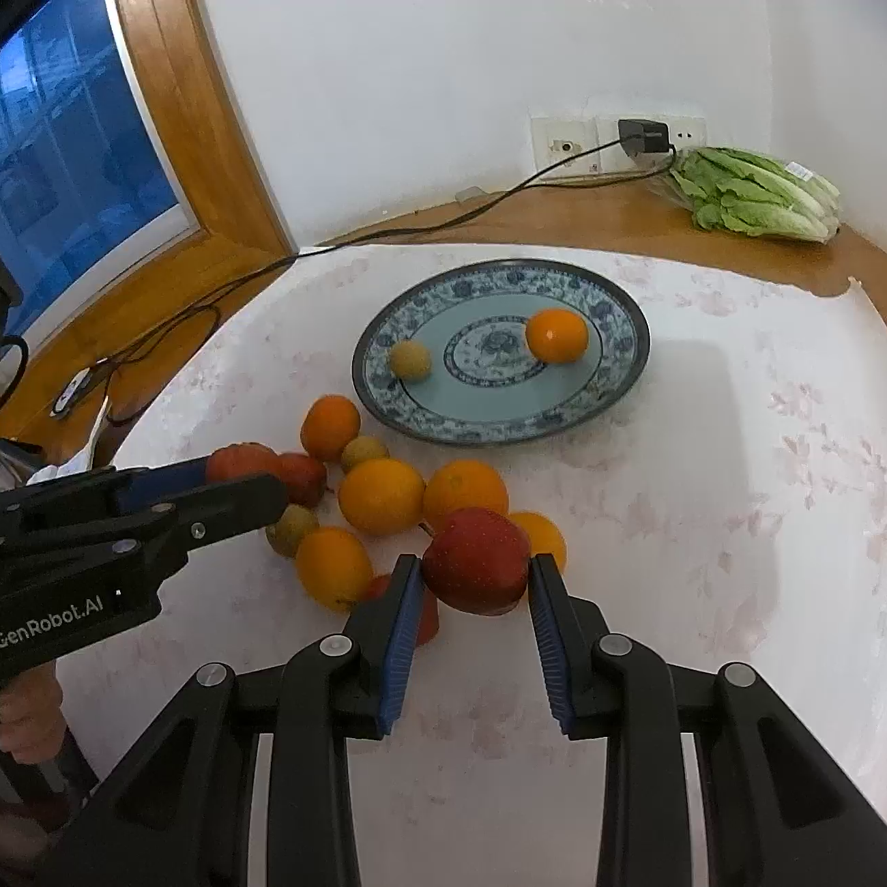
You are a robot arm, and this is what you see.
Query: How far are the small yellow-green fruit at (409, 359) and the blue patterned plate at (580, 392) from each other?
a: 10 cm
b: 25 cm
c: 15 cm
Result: a
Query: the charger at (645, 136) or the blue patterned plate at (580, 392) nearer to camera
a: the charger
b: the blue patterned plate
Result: b
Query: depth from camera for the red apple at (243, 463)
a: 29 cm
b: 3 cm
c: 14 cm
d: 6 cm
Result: c
